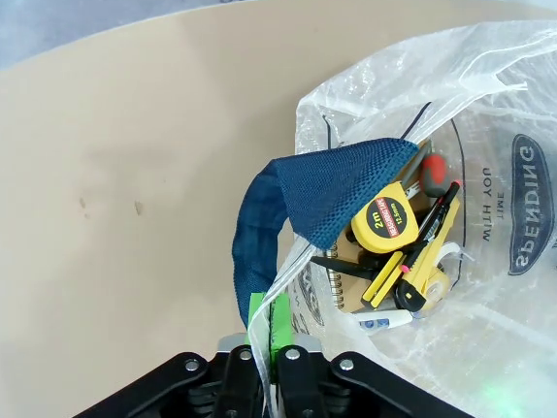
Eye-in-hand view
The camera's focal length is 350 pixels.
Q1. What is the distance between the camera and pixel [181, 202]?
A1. 0.342 meters, roughly.

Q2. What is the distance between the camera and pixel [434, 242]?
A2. 0.240 meters, roughly.

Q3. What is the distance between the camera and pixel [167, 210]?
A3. 0.340 meters, roughly.

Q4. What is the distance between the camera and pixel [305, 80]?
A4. 0.360 meters, roughly.

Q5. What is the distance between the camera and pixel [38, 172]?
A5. 0.308 meters, roughly.

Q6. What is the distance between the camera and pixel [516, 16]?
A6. 0.421 meters, roughly.

